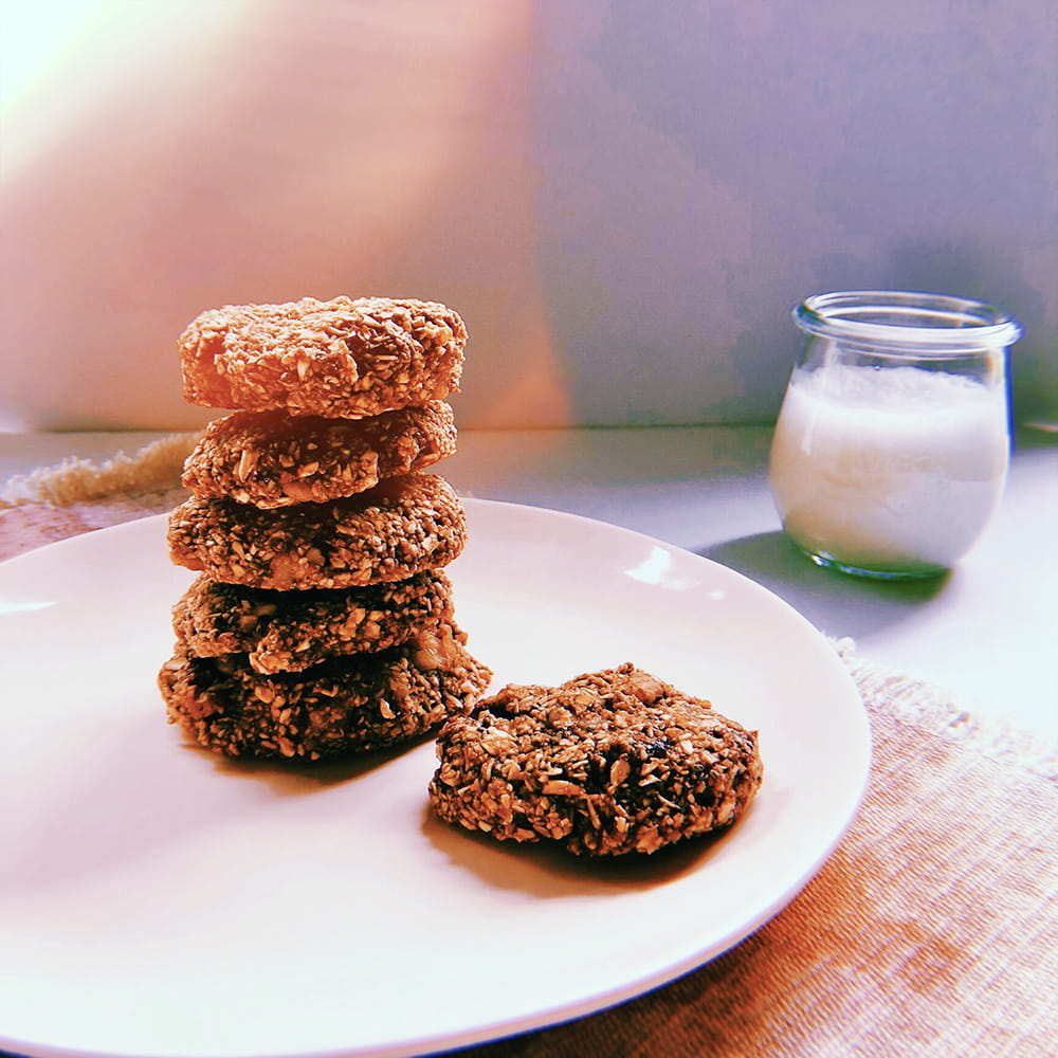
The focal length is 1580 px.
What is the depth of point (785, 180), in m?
0.602
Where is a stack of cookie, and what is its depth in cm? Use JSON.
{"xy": [321, 529], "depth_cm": 33.3}
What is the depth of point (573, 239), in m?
0.596
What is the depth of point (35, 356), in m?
0.591
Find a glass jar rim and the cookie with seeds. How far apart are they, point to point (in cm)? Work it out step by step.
Glass jar rim: at (908, 320), depth ≈ 49.2 cm
Cookie with seeds: at (595, 764), depth ≈ 30.7 cm
Difference across the image ≈ 15.3 cm
Depth difference = 49.2 - 30.7 = 18.5 cm
Straight-line distance = sqrt(difference across the image^2 + depth difference^2) = sqrt(15.3^2 + 18.5^2) = 24.0 cm
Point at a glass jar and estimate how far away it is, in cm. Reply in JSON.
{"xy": [893, 431], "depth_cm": 44.2}
